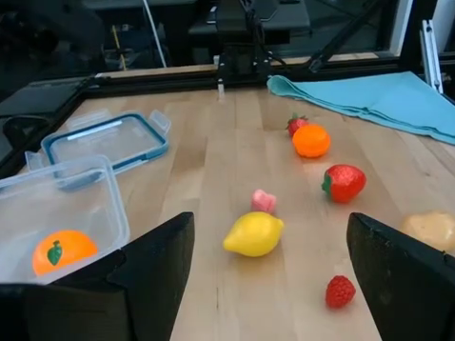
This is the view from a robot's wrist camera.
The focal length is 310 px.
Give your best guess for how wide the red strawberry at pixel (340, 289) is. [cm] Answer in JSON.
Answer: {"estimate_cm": 2.9}
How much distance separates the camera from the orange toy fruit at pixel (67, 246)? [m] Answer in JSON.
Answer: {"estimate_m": 0.276}
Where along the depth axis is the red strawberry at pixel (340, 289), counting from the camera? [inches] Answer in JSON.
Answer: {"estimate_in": 10.3}
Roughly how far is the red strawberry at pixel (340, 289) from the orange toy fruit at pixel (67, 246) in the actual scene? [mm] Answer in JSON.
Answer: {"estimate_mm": 245}
